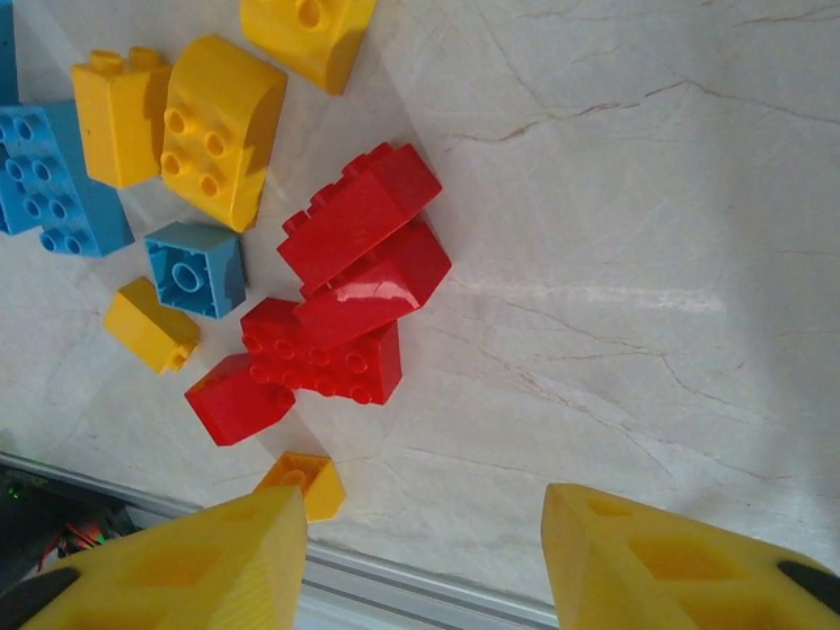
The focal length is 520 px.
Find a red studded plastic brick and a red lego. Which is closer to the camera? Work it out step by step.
Red studded plastic brick: at (360, 370), depth ≈ 19.6 cm
Red lego: at (234, 407), depth ≈ 23.6 cm
Compare the depths: 19.6 < 23.6
Closer to the camera: red studded plastic brick
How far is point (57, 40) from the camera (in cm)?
20.0
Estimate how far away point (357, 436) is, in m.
0.253
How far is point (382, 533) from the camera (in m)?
0.287
